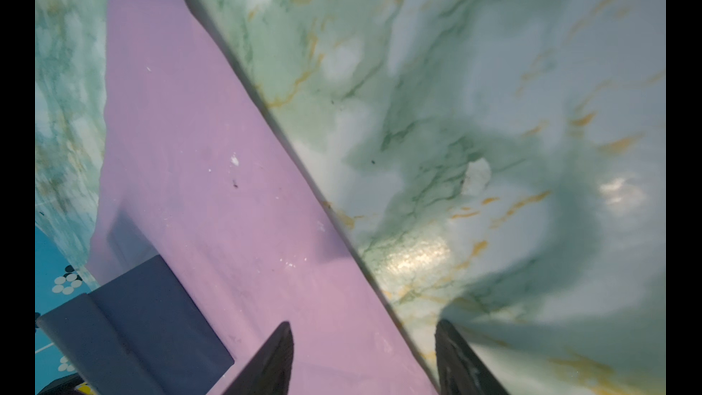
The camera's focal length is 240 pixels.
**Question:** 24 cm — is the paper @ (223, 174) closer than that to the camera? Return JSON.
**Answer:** {"value": true}

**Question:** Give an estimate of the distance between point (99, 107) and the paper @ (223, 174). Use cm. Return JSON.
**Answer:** {"value_cm": 12.3}

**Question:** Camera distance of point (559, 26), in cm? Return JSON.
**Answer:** {"value_cm": 4.6}

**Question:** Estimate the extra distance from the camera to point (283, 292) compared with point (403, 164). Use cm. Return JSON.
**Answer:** {"value_cm": 7.2}

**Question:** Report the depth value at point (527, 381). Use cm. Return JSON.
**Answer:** {"value_cm": 8.4}

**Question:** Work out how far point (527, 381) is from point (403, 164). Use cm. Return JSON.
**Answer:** {"value_cm": 8.8}

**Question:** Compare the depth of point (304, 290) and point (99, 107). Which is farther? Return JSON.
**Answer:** {"value": "point (99, 107)"}

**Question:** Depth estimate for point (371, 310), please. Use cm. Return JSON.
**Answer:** {"value_cm": 11.2}

